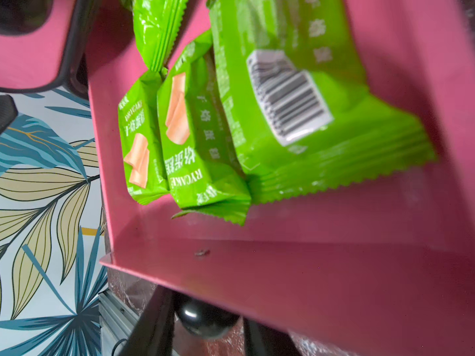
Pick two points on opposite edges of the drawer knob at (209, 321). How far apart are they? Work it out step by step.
Actual size: about 1.9 cm
Edge pixels: (177, 309), (229, 329)
Size in pixels = sqrt((229 - 177)^2 + (329 - 309)^2) = 56 px
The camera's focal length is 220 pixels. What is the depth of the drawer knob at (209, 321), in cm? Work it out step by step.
Depth = focal length * actual size / size in pixels = 220 * 1.9 / 56 = 7.5 cm
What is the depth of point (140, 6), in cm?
12.3
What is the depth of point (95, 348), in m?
0.543
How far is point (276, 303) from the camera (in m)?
0.062
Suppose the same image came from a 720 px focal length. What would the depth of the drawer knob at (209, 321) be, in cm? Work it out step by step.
Depth = focal length * actual size / size in pixels = 720 * 1.9 / 56 = 24.4 cm
